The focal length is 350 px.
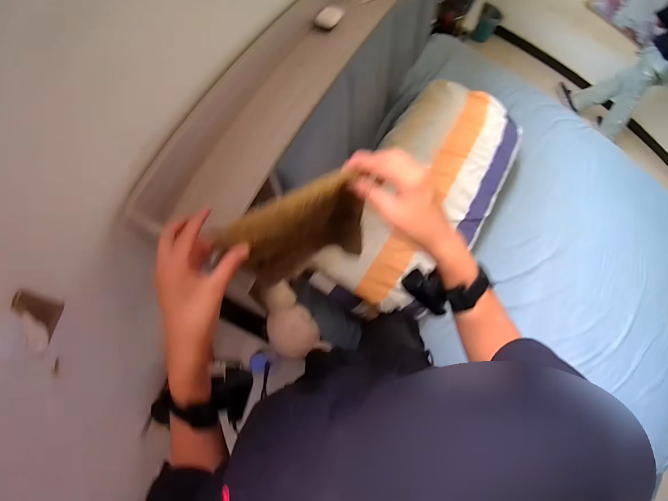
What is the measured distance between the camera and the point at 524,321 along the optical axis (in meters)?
0.96

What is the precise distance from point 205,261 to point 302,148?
13.33 inches

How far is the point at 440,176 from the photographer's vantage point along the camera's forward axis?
92.4cm

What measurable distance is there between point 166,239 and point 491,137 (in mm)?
961

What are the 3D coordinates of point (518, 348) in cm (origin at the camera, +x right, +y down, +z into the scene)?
(20.8, 11.0, 34.9)

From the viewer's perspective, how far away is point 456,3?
4.505 feet

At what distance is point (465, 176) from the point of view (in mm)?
925

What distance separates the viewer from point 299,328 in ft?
2.73

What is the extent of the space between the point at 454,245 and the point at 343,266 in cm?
45.6

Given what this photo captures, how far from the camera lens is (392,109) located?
3.691 feet

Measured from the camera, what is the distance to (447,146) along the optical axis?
93.8 centimetres

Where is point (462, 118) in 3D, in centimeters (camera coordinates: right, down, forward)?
(38.1, -39.2, 95.2)

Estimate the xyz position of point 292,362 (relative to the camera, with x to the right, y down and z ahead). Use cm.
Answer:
(-10.7, 29.0, 87.7)

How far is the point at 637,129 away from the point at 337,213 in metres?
2.52

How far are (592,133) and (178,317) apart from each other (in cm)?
183.7

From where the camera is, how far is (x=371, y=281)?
81.5cm

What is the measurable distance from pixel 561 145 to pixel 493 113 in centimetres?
50.6

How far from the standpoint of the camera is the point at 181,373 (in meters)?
0.30
